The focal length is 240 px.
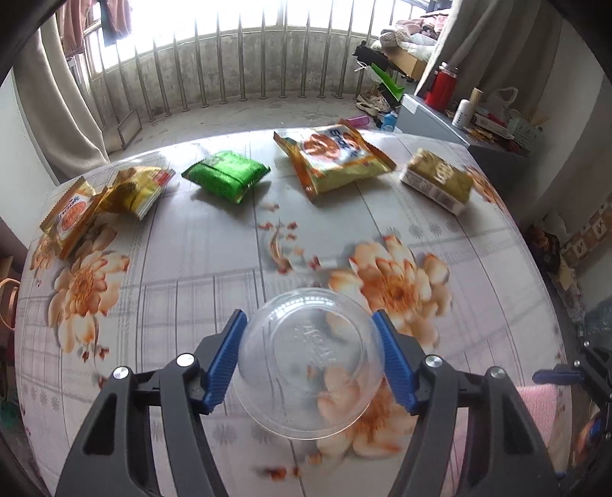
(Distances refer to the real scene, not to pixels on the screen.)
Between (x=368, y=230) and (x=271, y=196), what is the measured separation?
0.090 meters

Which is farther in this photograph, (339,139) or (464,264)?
(339,139)

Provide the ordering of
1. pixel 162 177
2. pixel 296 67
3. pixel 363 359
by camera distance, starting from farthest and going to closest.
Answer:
1. pixel 296 67
2. pixel 162 177
3. pixel 363 359

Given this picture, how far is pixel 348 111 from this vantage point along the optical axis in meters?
1.364

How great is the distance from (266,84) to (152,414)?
1853mm

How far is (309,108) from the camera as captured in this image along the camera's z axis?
1.335 m

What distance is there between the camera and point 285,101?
4.575 ft

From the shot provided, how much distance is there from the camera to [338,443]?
0.349 feet

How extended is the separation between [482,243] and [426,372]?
0.195 metres

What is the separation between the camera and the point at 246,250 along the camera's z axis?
0.570 ft

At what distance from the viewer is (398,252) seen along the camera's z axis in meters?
0.180

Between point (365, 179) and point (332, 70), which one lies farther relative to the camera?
point (332, 70)

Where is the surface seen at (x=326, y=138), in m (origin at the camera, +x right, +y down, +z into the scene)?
(0.022, -0.122, 0.219)

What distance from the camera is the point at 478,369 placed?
0.128 m

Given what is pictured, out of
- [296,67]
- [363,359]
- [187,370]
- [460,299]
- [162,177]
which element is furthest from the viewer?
[296,67]

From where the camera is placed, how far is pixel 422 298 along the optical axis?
16.0 cm

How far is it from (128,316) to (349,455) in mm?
178

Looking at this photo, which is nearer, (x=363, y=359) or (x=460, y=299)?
(x=363, y=359)

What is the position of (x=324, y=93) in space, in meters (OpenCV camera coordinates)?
(0.142, -1.261, 1.491)

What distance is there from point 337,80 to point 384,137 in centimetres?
163.1

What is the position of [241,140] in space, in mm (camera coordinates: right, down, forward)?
(-78, -143, 255)

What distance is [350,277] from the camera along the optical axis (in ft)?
0.545

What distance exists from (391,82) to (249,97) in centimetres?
107.3
